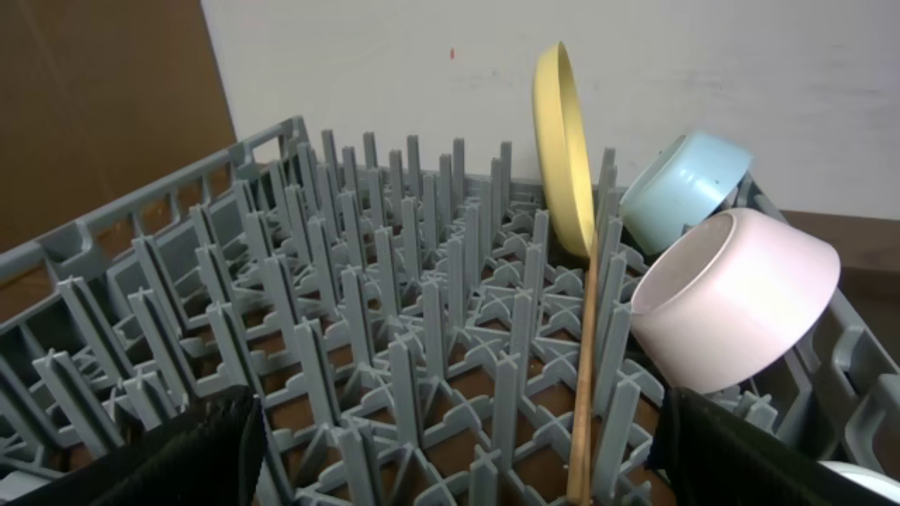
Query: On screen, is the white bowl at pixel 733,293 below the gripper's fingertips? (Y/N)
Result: N.
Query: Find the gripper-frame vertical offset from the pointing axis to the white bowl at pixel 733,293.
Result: Down 4.4 centimeters.
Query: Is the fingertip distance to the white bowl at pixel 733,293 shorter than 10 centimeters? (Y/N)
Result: N.
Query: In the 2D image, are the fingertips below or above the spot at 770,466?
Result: Above.
